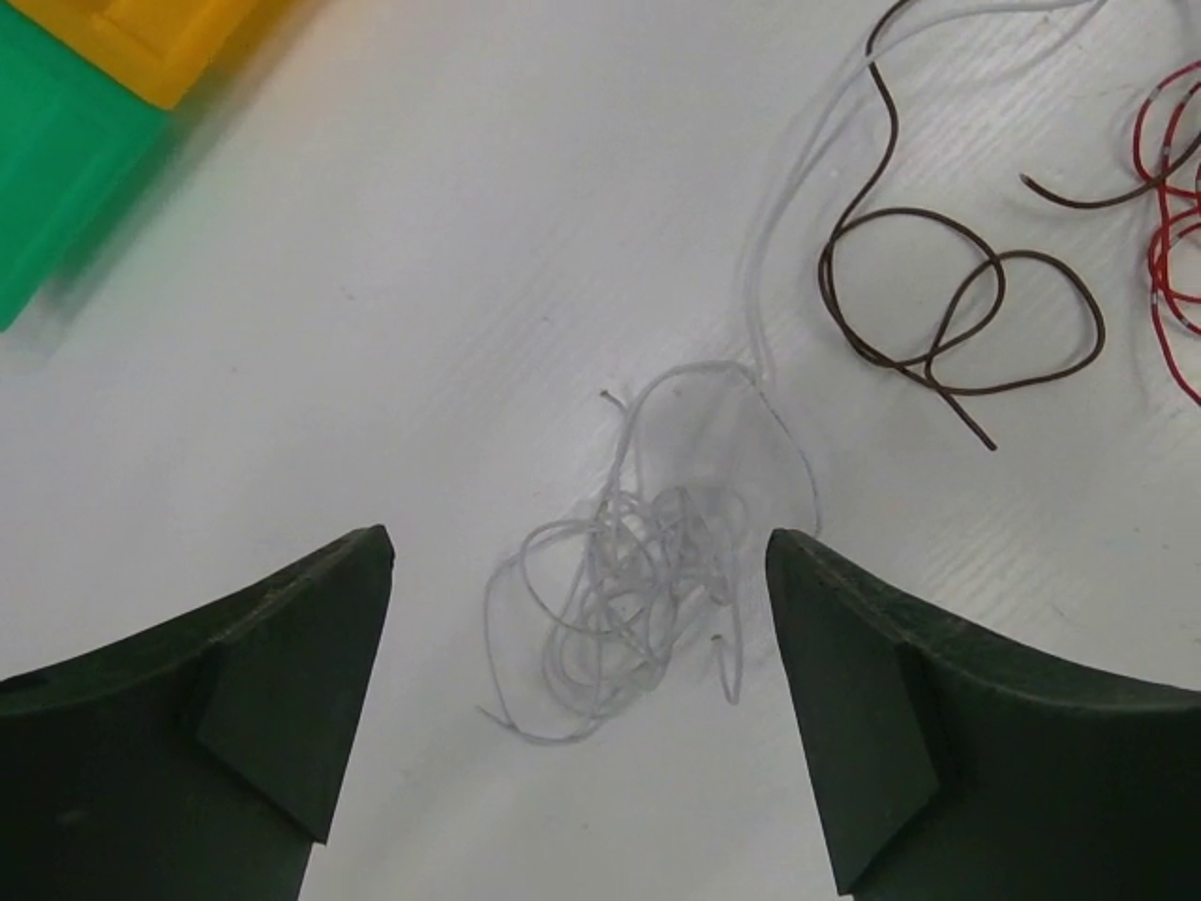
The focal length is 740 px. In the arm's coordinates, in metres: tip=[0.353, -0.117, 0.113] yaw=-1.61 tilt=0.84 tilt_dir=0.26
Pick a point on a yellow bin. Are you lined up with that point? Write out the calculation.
Yellow bin: at (156, 45)
Spot straight below the gripper: (684, 481)
Error right in the picture ≈ -0.164 m
Error up in the picture ≈ 0.144 m
Picture right, in the arm's axes = (cos(yaw), sin(yaw)) = (cos(-1.61), sin(-1.61)) = (-0.039, -0.999)
Picture up, in the arm's axes = (-sin(yaw), cos(yaw)) = (0.999, -0.039)
Move = error right × picture right + error up × picture up = -0.164 × (-0.039, -0.999) + 0.144 × (0.999, -0.039) = (0.150, 0.158) m
Target = tip + move = (0.353, -0.117) + (0.150, 0.158) = (0.503, 0.041) m
Length of the move = √(0.150² + 0.158²) = 0.218 m
Lined up (within 0.02 m)? 0.218 ≥ 0.02, so no
